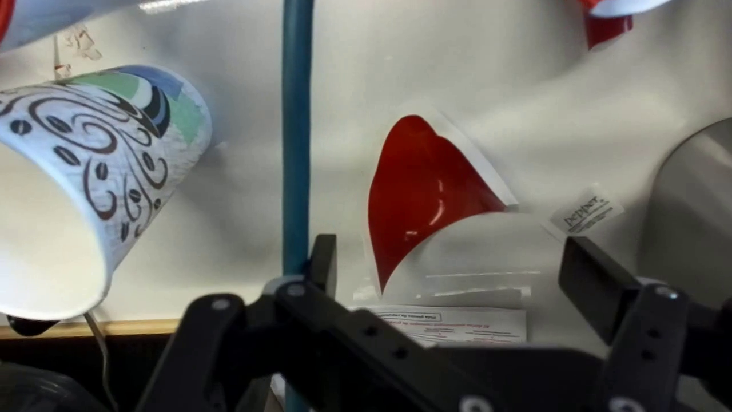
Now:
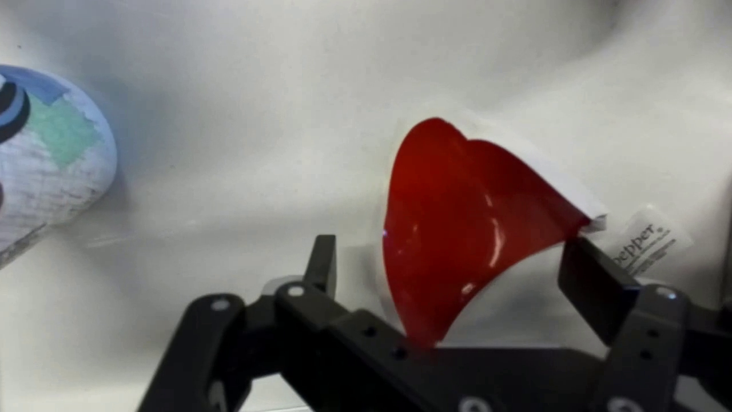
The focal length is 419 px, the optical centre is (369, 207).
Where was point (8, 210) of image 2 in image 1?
[169, 178]
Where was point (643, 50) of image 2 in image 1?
[598, 75]
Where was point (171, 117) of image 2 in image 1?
[252, 102]
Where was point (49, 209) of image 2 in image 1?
[183, 173]
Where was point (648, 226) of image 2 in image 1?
[594, 198]
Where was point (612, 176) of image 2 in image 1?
[569, 161]
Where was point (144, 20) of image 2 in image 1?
[236, 34]
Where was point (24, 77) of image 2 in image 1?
[157, 78]
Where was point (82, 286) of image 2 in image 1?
[183, 216]
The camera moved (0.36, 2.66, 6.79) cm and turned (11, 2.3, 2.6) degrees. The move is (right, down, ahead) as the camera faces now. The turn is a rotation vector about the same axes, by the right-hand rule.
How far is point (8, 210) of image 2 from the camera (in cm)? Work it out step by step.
Match in image 1: (169, 178)
Lens distortion: small
With the camera's turn undone = (169, 178) rotated by (-11, -2.3, -2.6) degrees = (147, 269)
Disparity in x = 147 - 8 = 139 px
Pixels from centre = 147 - 369 = -222 px
Depth = (focal length × move right - pixels from centre × move ahead) / disparity = (419 × 0.36 - (-222) × 6.79) / 139 = (150.84 - (-1507.38)) / 139 = 1658.22 / 139 = 11.9 cm
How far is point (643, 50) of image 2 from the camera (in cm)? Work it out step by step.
Match in image 1: (598, 75)
Lens distortion: small
With the camera's turn undone = (598, 75) rotated by (-11, -2.3, -2.6) degrees = (564, 152)
Disparity in y = 152 - 50 = 102 px
Pixels from centre = 152 - 207 = -55 px
Depth = (focal length × move down - pixels from centre × move ahead) / disparity = (419 × 2.66 - (-55) × 6.79) / 102 = (1114.54 - (-373.45)) / 102 = 1487.99 / 102 = 14.6 cm
